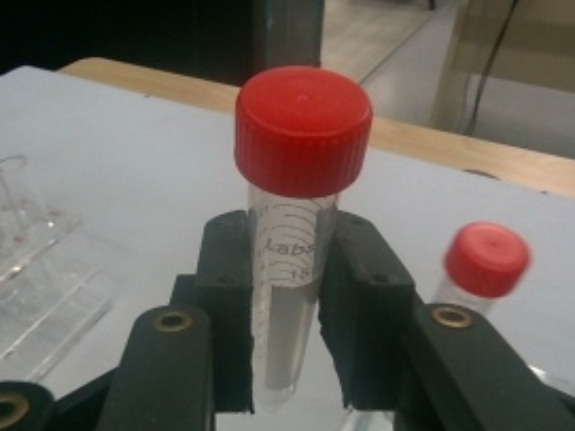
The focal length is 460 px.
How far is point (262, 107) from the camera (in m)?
0.061
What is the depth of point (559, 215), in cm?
34.6
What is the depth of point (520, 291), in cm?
29.0
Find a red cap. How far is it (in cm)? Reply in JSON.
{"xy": [304, 107], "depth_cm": 6.2}
